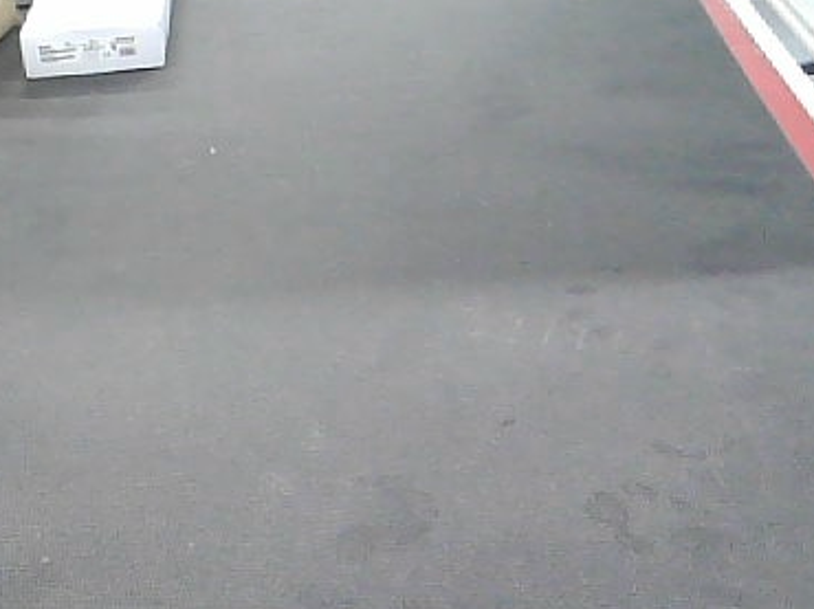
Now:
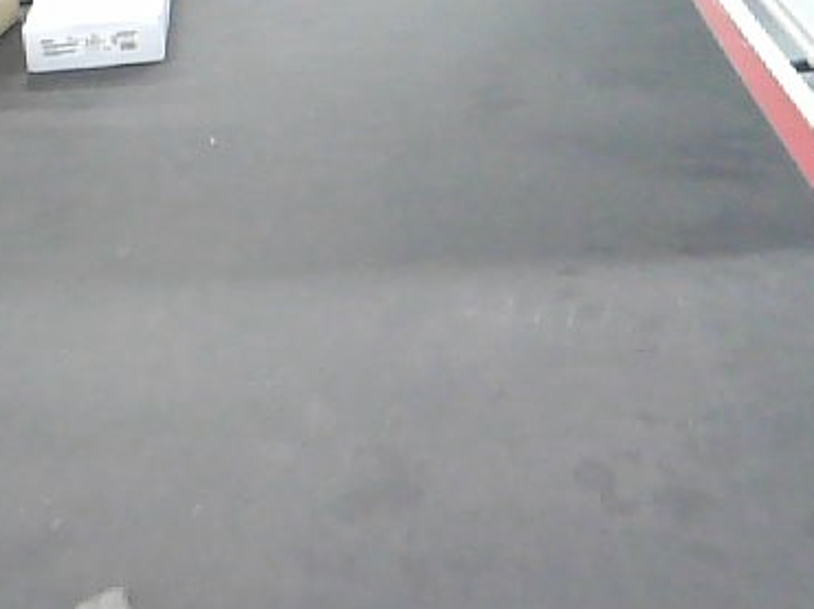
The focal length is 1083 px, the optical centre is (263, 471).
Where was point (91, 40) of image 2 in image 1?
[90, 46]
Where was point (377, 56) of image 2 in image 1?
[381, 61]
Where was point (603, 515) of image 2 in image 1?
[617, 554]
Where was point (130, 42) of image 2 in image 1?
[130, 48]
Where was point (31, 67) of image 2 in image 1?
[30, 73]
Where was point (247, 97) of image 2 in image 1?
[248, 105]
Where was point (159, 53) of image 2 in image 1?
[159, 59]
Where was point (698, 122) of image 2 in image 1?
[712, 132]
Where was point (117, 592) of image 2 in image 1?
out of view
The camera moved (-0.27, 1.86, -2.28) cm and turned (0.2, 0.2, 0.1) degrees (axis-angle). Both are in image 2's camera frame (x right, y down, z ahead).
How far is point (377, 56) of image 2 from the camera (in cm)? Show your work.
In image 1: (381, 61)
Lens distortion: small
With the camera's turn undone = (381, 61) rotated by (-0.2, -0.2, -0.1) degrees = (376, 65)
Parallax in y = 65 - 56 = 9 px, too small to triangulate
Depth ≈ 107.4 cm
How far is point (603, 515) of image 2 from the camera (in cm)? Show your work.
In image 1: (617, 554)
Lens distortion: small
With the camera's turn undone = (617, 554) rotated by (-0.2, -0.2, -0.1) degrees = (613, 557)
Parallax in y = 557 - 515 = 42 px
Pixels from centre = 557 - 471 = 86 px
Depth = (focal length · move down - pixels from centre · move ahead) / parallax = (1083 · 1.86 - 86 · (-2.28)) / 42 = (2014.38 - (-196.08)) / 42 = 2210.46 / 42 = 52.6 cm
